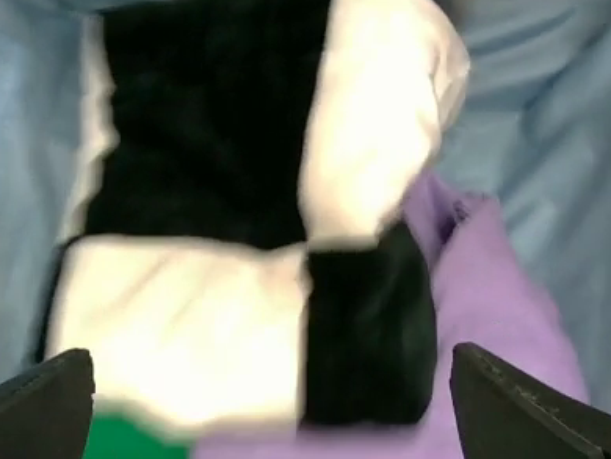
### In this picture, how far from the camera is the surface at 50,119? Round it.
40 centimeters

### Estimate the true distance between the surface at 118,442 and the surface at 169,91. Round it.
20 centimeters

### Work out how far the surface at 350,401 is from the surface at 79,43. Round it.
30 centimeters

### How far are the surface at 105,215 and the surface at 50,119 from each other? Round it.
10 centimeters

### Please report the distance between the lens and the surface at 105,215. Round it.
34 centimeters

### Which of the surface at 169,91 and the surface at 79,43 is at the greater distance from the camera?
the surface at 79,43

